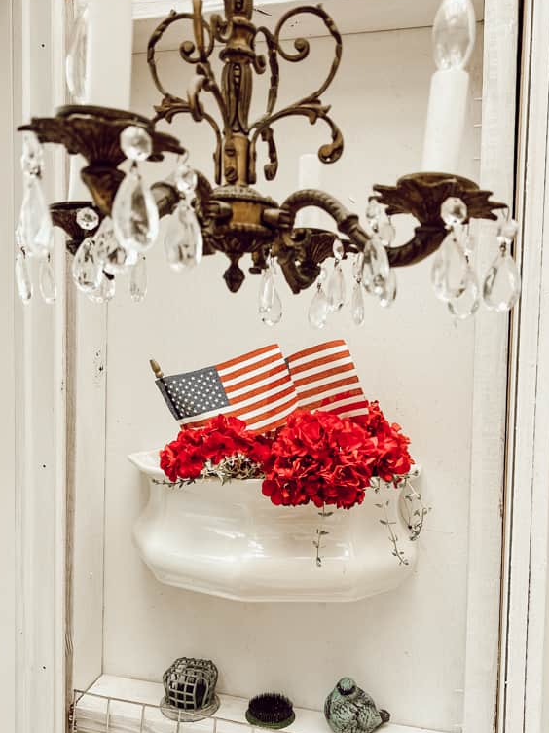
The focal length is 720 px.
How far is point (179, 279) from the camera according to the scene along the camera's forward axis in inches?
55.5

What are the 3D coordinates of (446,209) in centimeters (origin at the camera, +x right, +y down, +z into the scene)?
(13, -12, 53)

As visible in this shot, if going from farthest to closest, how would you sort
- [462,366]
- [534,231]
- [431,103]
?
[462,366] > [534,231] > [431,103]

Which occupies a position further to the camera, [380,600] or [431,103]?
[380,600]

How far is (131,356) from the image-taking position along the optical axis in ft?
4.72

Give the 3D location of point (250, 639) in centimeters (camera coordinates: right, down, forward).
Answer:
(-5, 53, 137)

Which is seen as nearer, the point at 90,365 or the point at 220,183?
the point at 220,183

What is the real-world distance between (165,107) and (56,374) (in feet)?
2.38

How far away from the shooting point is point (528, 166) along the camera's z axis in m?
1.04

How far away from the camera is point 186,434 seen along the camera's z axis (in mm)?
1182

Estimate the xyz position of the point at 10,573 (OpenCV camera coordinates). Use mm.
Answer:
(-469, 368, 1259)

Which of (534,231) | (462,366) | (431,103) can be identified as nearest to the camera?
(431,103)

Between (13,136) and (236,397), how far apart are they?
1.91 feet

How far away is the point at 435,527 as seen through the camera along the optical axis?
4.22 feet

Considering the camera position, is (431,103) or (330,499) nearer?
(431,103)

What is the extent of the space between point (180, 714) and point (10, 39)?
1229 millimetres

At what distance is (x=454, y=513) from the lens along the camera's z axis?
1278 mm

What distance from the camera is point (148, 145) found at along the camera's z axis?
18.5 inches

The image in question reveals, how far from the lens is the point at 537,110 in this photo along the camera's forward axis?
3.40ft

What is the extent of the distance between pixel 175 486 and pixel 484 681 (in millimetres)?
610

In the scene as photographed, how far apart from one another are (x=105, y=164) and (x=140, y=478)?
1.01m

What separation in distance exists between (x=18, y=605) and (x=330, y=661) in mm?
581

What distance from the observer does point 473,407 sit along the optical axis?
1146 mm
